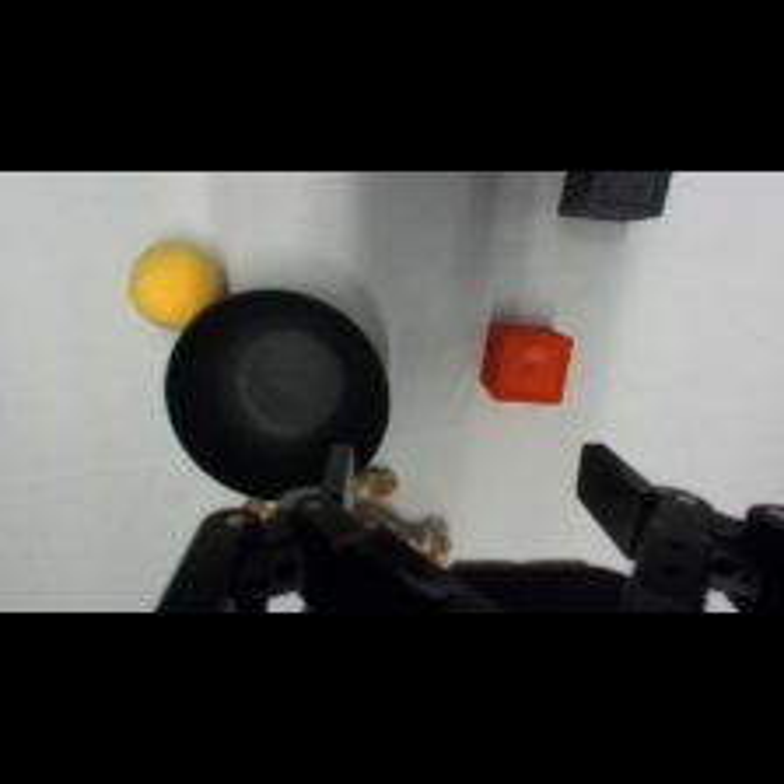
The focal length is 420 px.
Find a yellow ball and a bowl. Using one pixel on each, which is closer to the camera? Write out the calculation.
Yellow ball: pixel (176, 281), depth ~ 31.0 cm
Bowl: pixel (274, 390), depth ~ 38.5 cm
Comparison: 31.0 < 38.5
Closer to the camera: yellow ball
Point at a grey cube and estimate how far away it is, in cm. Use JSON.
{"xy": [614, 194], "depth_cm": 29.3}
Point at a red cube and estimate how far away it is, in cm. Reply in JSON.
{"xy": [526, 362], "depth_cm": 33.4}
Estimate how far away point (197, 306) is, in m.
0.321
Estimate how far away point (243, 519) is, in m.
0.102
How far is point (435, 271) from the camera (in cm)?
36.0
